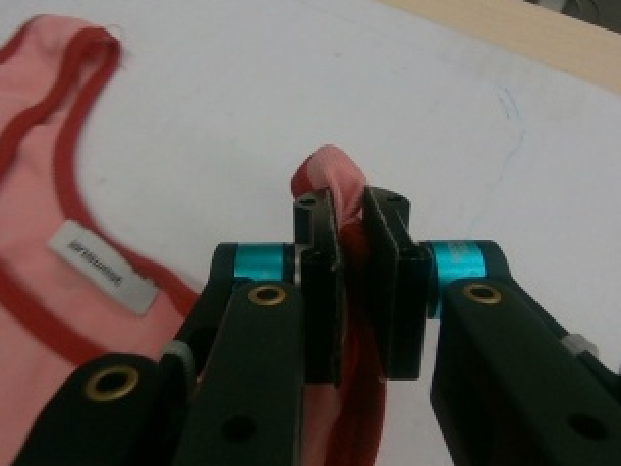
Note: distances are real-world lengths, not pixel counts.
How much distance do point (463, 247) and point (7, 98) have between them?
238mm

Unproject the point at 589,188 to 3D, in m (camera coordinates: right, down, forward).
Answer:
(0.124, -0.020, 0.197)

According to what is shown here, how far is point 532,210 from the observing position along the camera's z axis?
7.55 inches

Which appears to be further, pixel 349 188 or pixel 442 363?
pixel 349 188

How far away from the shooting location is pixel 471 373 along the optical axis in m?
0.065

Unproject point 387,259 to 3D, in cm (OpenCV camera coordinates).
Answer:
(1.6, 0.5, 9.0)

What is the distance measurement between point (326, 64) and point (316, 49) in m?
0.012

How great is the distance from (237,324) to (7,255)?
0.158 meters

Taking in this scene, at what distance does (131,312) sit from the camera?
6.60 inches

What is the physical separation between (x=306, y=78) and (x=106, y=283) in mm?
140

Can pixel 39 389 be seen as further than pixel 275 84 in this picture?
No

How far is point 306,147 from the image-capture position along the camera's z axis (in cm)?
20.7

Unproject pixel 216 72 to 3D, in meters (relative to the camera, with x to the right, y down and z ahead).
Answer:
(-0.049, -0.085, 0.232)

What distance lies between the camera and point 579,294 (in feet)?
0.570

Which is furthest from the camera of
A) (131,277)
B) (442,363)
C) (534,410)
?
(131,277)

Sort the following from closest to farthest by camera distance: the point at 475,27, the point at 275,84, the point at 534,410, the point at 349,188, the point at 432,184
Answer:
the point at 534,410 < the point at 349,188 < the point at 432,184 < the point at 275,84 < the point at 475,27

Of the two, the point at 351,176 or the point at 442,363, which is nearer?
the point at 442,363

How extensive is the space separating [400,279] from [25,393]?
0.143m

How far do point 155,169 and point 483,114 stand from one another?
0.159 meters

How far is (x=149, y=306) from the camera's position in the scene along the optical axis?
0.555 ft

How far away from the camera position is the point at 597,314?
0.170 meters

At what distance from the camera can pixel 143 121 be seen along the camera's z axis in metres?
0.215

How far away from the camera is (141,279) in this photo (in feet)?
0.573
